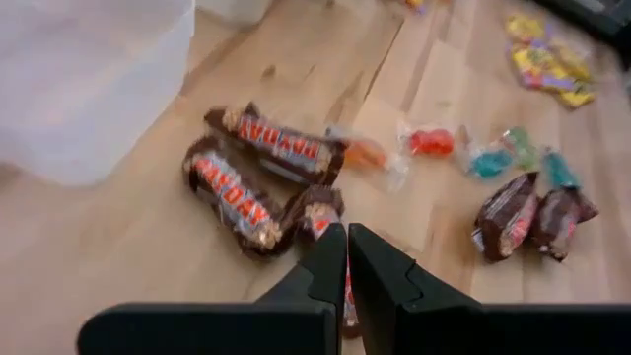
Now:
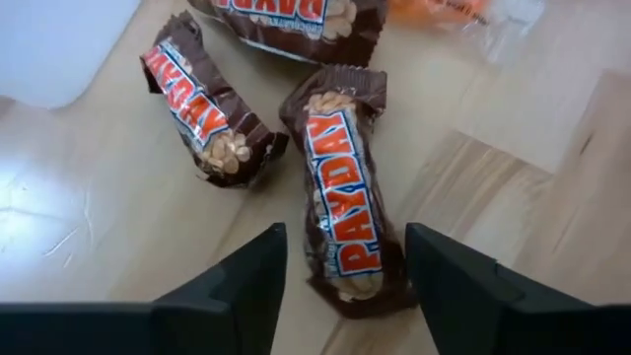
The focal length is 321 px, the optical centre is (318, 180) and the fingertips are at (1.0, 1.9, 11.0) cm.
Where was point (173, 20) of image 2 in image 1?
[208, 139]
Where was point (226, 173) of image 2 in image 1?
[266, 248]
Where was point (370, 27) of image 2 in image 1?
[336, 166]
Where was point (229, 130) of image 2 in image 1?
[270, 220]
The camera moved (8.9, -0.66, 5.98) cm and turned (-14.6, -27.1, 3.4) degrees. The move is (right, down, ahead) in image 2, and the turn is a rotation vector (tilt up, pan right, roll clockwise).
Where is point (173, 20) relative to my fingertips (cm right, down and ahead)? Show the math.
In image 1: (208, 139)
Lens distortion: small
With the camera's turn undone = (208, 139) rotated by (14.6, 27.1, -3.4) degrees = (358, 56)
Shift in x = 358 − 173 = 185 px
Pixels from centre = 358 − 318 = 40 px
Depth = (focal length × move right − pixels from centre × move ahead) ÷ shift = (321 × 8.9 − 40 × 5.98) ÷ 185 = (2856.9 − 239.2) ÷ 185 = 2617.7 ÷ 185 = 14.1 cm
Right of the camera = (x − centre x) × depth ÷ focal length = (173 − 318) × 14.1 ÷ 321 = -6.4 cm
Down from the camera = (y − centre y) × depth ÷ focal length = (20 − 180) × 14.1 ÷ 321 = -7.0 cm
From the fingertips = (right, down, depth) − fingertips = (-6.4, -7.0, 14.1) − (1.0, 1.9, 11.0) = (-7.4, -8.9, 3.1) cm
Between the fingers? no
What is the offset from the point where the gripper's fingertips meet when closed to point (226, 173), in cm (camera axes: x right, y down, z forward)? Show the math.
In image 1: (266, 248)
Lens distortion: small
With the camera's turn undone = (266, 248) rotated by (14.6, 27.1, -3.4) degrees = (424, 163)
Shift in x = 424 − 226 = 198 px
Pixels from centre = 424 − 318 = 106 px
Depth = (focal length × move right − pixels from centre × move ahead) ÷ shift = (321 × 8.9 − 106 × 5.98) ÷ 198 = (2856.9 − 633.88) ÷ 198 = 2223.02 ÷ 198 = 11.2 cm
Right of the camera = (x − centre x) × depth ÷ focal length = (226 − 318) × 11.2 ÷ 321 = -3.2 cm
Down from the camera = (y − centre y) × depth ÷ focal length = (173 − 180) × 11.2 ÷ 321 = -0.2 cm
From the fingertips = (right, down, depth) − fingertips = (-3.2, -0.2, 11.2) − (1.0, 1.9, 11.0) = (-4.2, -2.1, 0.2) cm
Between the fingers? no
